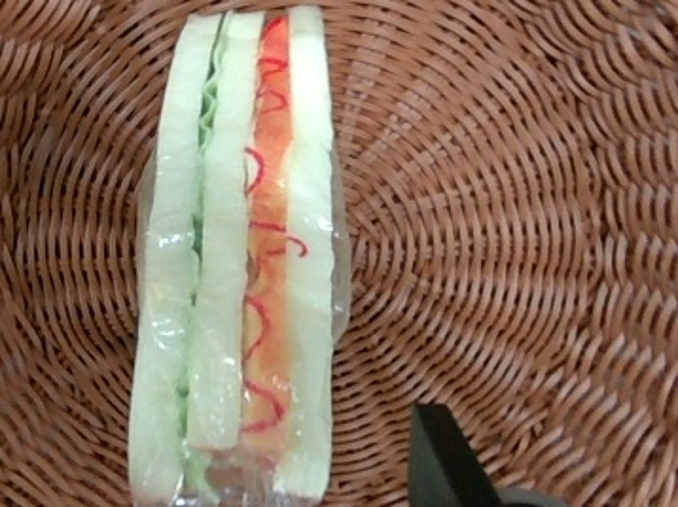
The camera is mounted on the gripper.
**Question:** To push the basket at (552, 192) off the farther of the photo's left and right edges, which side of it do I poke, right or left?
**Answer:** right

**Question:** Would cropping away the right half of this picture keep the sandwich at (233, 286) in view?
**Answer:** yes

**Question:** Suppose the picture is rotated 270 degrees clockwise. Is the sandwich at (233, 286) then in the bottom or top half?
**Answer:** bottom

